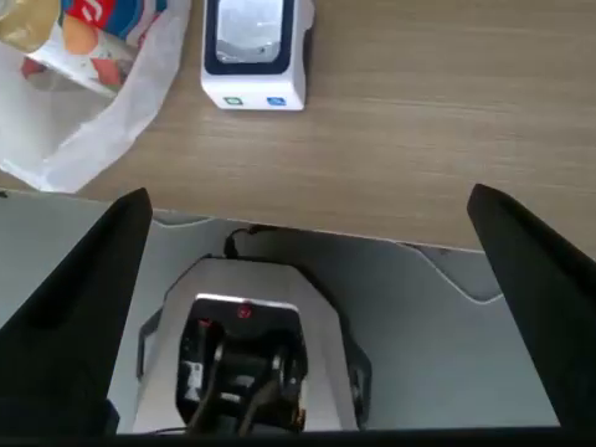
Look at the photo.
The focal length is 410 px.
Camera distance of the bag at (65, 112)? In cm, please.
45.0 centimetres.
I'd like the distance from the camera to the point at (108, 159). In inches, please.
17.2 inches.
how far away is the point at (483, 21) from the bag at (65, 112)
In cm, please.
45.0 centimetres.
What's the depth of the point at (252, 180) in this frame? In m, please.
0.413 metres.
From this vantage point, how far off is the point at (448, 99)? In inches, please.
15.1 inches.
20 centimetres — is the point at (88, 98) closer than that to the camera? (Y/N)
N.
